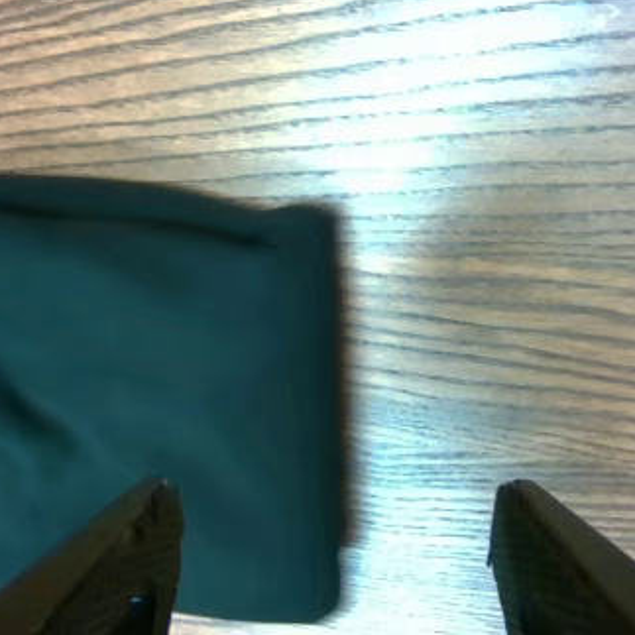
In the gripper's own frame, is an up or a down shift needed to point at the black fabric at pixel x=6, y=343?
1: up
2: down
2
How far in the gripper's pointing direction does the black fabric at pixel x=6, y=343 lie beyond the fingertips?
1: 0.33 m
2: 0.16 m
2
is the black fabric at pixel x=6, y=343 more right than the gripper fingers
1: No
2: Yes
1
